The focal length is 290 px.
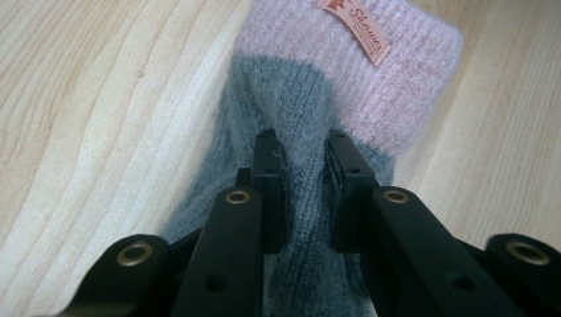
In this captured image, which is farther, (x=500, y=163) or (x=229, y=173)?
(x=500, y=163)

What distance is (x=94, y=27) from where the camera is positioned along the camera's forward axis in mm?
153

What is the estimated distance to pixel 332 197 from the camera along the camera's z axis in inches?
3.39

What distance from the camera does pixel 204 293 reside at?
0.156 feet

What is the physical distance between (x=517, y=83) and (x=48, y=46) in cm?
25.3

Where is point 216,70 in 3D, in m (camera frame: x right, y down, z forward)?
(-0.034, -0.046, 0.150)

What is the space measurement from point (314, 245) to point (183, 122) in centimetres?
9.3

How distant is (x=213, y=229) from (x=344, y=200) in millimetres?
37

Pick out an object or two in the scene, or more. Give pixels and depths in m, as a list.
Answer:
- knitted sock (311, 132): 0.090 m

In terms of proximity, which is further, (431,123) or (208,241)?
(431,123)

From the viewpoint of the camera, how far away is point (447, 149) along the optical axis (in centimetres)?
14.7

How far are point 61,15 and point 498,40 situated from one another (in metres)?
0.243

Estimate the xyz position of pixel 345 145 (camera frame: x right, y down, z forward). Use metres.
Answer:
(0.021, -0.004, 0.092)

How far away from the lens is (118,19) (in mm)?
155

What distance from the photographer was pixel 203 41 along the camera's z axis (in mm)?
154

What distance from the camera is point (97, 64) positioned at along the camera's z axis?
14.8cm

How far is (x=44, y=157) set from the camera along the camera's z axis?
0.444ft
